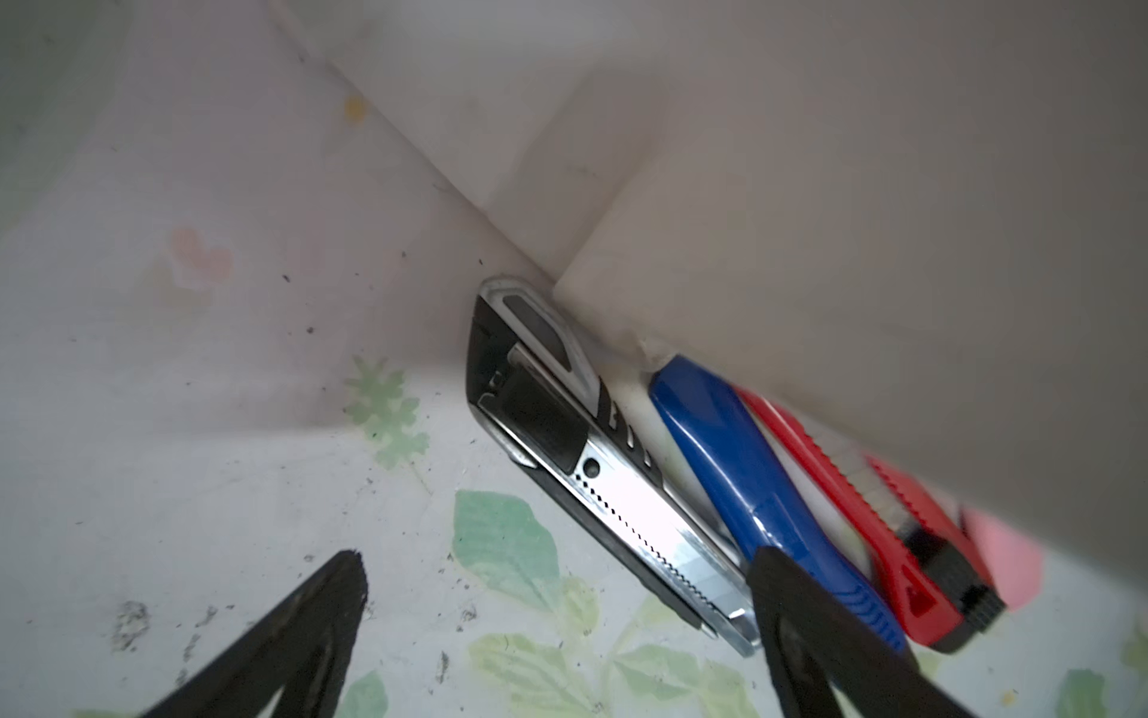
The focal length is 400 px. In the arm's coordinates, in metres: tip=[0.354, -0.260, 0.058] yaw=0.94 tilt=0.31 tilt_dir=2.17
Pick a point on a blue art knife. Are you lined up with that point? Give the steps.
Blue art knife: pixel (746, 473)
Where the gripper would land: (552, 504)
Offset right in the image ≈ 0.066 m
Offset up in the image ≈ 0.003 m
Image right, in the arm's axes = (cos(yaw), sin(yaw)) = (cos(0.94), sin(0.94)) = (0.590, 0.808)
Image up, in the arm's axes = (-sin(yaw), cos(yaw)) = (-0.808, 0.590)
Move = offset right × image right + offset up × image up = 0.066 × (0.590, 0.808) + 0.003 × (-0.808, 0.590) = (0.037, 0.055) m
New position = tip + move = (0.354, -0.260) + (0.037, 0.055) = (0.391, -0.205) m
Distance to move = √(0.037² + 0.055²) = 0.066 m
Lined up (within 0.02 m)? 0.066 ≥ 0.02, so no
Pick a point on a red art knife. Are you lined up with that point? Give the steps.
Red art knife: pixel (869, 516)
Where the gripper would land: (552, 504)
Offset right in the image ≈ 0.114 m
Offset up in the image ≈ -0.016 m
Image right, in the arm's axes = (cos(yaw), sin(yaw)) = (cos(0.94), sin(0.94)) = (0.590, 0.808)
Image up, in the arm's axes = (-sin(yaw), cos(yaw)) = (-0.808, 0.590)
Move = offset right × image right + offset up × image up = 0.114 × (0.590, 0.808) + (-0.016) × (-0.808, 0.590) = (0.080, 0.083) m
New position = tip + move = (0.354, -0.260) + (0.080, 0.083) = (0.434, -0.177) m
Distance to move = √(0.080² + 0.083²) = 0.115 m
Lined up (within 0.02 m)? 0.115 ≥ 0.02, so no
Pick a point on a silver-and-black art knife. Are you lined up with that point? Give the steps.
Silver-and-black art knife: pixel (595, 473)
Where the gripper would land: (552, 504)
Offset right in the image ≈ 0.013 m
Offset up in the image ≈ 0.009 m
Image right, in the arm's axes = (cos(yaw), sin(yaw)) = (cos(0.94), sin(0.94)) = (0.590, 0.808)
Image up, in the arm's axes = (-sin(yaw), cos(yaw)) = (-0.808, 0.590)
Move = offset right × image right + offset up × image up = 0.013 × (0.590, 0.808) + 0.009 × (-0.808, 0.590) = (0.000, 0.016) m
New position = tip + move = (0.354, -0.260) + (0.000, 0.016) = (0.354, -0.244) m
Distance to move = √(0.000² + 0.016²) = 0.016 m
Lined up (within 0.02 m)? 0.016 < 0.02, so yes
